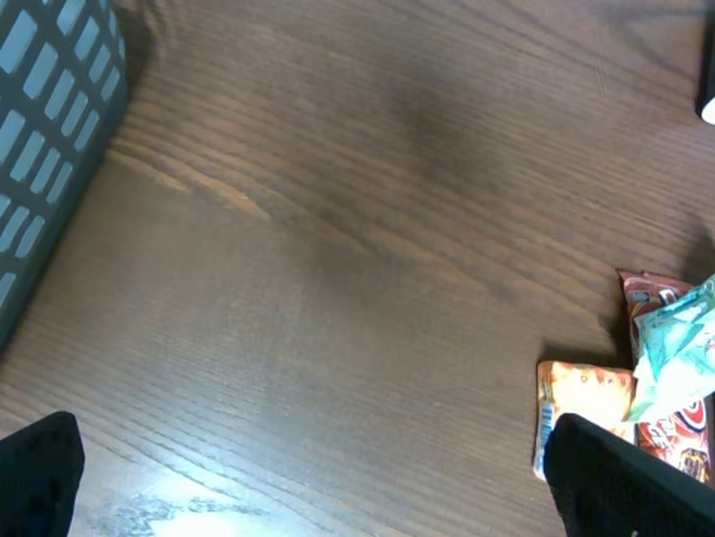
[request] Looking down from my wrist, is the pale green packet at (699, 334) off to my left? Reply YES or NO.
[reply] NO.
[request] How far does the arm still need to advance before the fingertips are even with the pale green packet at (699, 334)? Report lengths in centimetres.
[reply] 17.1 centimetres along the approach axis.
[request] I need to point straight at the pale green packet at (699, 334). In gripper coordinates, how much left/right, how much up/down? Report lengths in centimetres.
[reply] It's 23.2 centimetres to the right and 9.0 centimetres down.
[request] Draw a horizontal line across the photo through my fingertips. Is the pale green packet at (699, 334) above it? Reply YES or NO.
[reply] YES.
